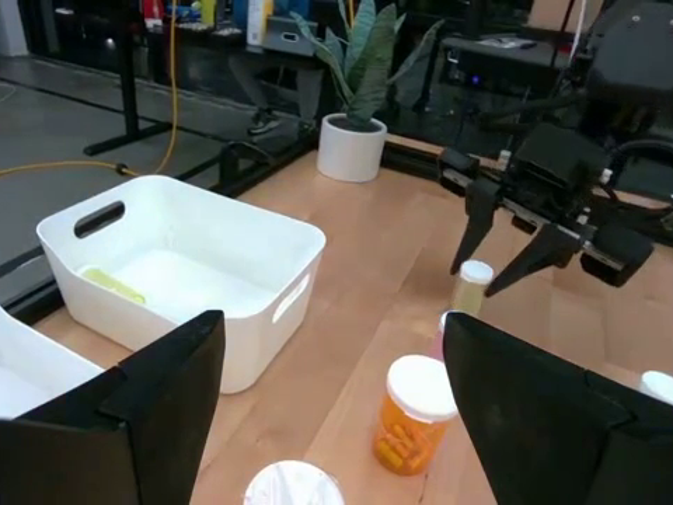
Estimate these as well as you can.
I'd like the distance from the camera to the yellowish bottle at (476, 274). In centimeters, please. 37.7 cm.
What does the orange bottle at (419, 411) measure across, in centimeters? 3.7 cm.
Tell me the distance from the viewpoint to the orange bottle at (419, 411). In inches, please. 9.8 in.
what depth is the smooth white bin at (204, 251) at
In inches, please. 17.4 in.
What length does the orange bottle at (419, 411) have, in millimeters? 76 mm.
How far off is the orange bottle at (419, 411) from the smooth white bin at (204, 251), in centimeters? 26.4 cm.
